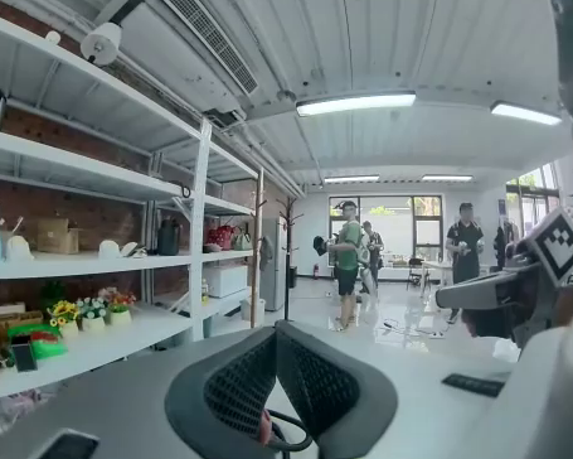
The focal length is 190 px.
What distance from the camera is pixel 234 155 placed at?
2764 millimetres

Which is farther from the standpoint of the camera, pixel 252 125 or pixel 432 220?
pixel 432 220

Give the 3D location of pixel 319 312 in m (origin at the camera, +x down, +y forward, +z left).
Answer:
(1.326, 2.892, -0.538)

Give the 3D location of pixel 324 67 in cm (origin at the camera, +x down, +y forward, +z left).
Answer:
(-165.2, 160.4, -40.5)

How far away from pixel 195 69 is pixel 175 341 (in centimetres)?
229.6

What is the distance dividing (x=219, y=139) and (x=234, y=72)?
1.11m

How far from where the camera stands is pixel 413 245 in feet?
16.93

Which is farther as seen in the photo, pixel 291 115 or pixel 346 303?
pixel 346 303

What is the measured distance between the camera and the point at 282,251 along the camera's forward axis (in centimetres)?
301.7

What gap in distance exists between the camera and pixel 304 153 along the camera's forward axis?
3673 millimetres

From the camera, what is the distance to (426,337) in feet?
6.08

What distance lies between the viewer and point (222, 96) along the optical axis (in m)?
1.61

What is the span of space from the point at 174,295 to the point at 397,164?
428.6 cm

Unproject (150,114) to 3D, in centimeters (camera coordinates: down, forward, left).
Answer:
(-68.2, 85.6, 77.7)

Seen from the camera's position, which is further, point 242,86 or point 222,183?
point 222,183

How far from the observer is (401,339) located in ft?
6.21

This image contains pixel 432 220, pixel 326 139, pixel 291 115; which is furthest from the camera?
pixel 432 220

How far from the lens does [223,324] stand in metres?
1.90

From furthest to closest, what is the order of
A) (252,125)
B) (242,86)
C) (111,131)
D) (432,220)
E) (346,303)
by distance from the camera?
(432,220) > (252,125) > (346,303) > (242,86) > (111,131)

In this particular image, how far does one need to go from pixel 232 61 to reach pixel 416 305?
14.411 ft

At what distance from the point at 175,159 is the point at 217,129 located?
78.7cm

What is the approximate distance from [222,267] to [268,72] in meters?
2.05

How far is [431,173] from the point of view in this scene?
4.02 m
